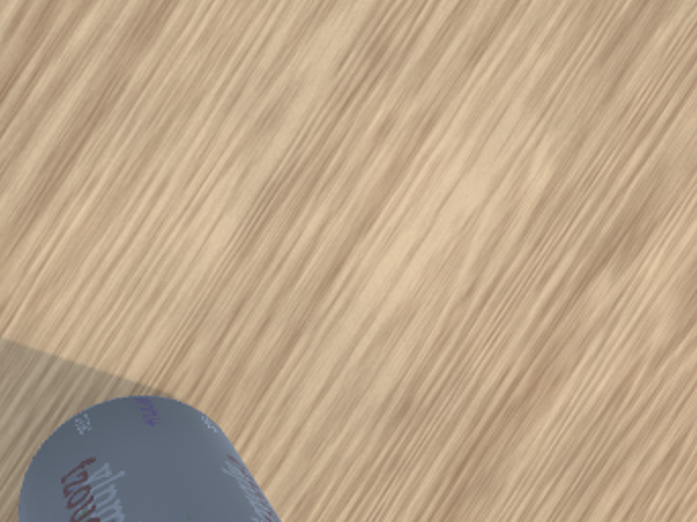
- What's nearer the camera in this picture, the spot at pixel <651, 337> or the spot at pixel <188, 206>?
- The spot at pixel <188, 206> sits closer.
- quick q: the spot at pixel <223, 270> farther from cam than the spot at pixel <649, 319>? (yes/no)
- no
- please estimate depth for the spot at pixel <341, 80>
- Roughly 247 mm from the viewpoint.
- Could you work out the distance between the spot at pixel <649, 319> and the spot at pixel <188, 206>?
- Somewhere around 136 mm.
- how far away is the spot at pixel <294, 472> from the camera in this shot
- The spot at pixel <294, 472> sits about 264 mm away.
- What is the distance between the camera and the spot at pixel <265, 445>?
- Its depth is about 260 mm.
- Roughly how far is the spot at pixel <223, 270> from the spot at pixel <294, 472> in the actual scene?
- Roughly 57 mm in a straight line.
